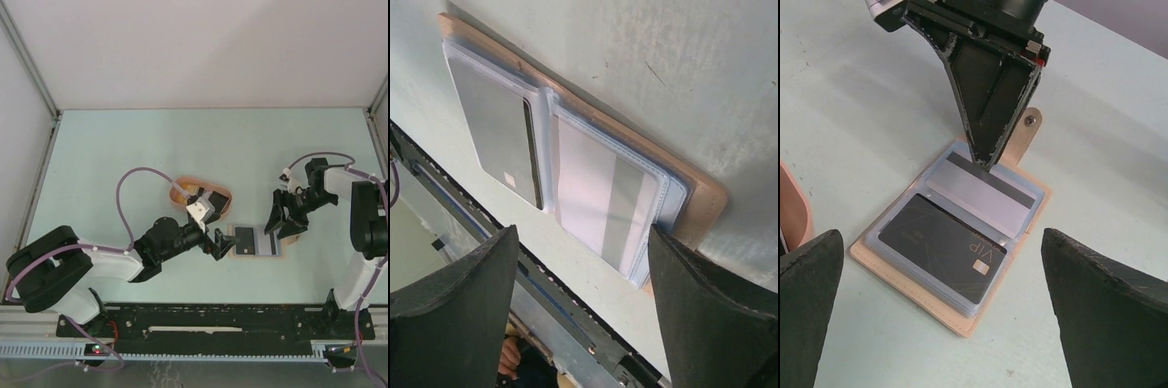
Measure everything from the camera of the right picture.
Q1. Given the gripper's current pointing direction, how far ahead of the fingertips is the grey striped card seen at 985,194?
A1. 4.2 inches

Q2. The rounded peach tray seen at 799,209 on the left side of the tool?
A2. Yes

Q3. does the tool need to go right to center on the grey striped card seen at 985,194
A3. Yes

Q4. how far ahead of the gripper tips is the rounded peach tray seen at 799,209 along its axis
A4. 2.2 inches

Q5. Is the glossy black card seen at 941,238 less than 3 inches away from the gripper tips or not?
A5. No

